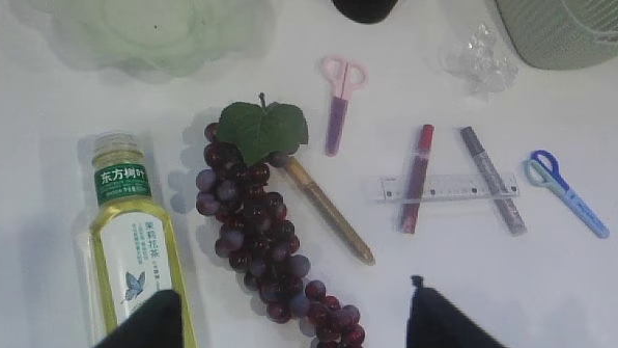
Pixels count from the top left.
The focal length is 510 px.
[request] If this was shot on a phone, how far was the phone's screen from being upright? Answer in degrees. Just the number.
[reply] 60
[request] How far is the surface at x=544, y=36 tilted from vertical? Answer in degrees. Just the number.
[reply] 6
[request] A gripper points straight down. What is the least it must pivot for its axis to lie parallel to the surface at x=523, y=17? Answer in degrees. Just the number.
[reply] 9
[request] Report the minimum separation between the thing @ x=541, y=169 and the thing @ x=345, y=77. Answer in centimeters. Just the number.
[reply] 20.7
